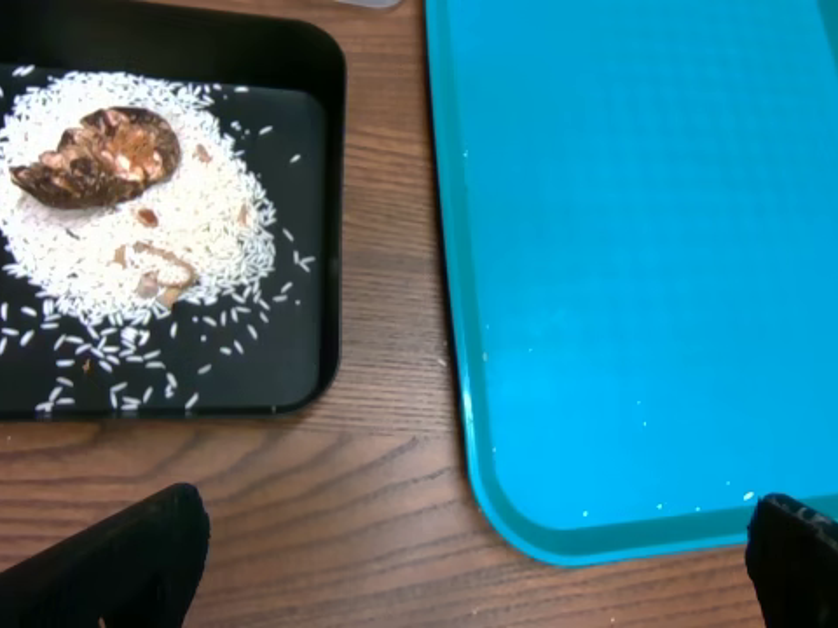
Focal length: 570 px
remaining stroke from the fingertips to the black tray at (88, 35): 9 inches
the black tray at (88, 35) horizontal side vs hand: left
